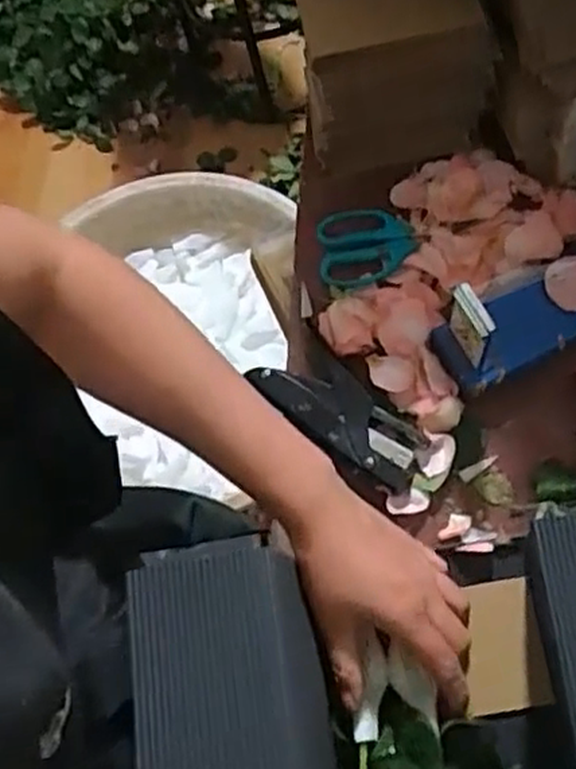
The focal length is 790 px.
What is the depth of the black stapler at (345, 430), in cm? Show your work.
Edge pixels: (256, 367), (405, 491)
Real size: about 15.4 cm
Size in the image = sqrt((405 - 256)^2 + (491 - 367)^2) = 194 px
Depth = focal length * real size / size in the image = 790 * 15.4 / 194 = 62.7 cm
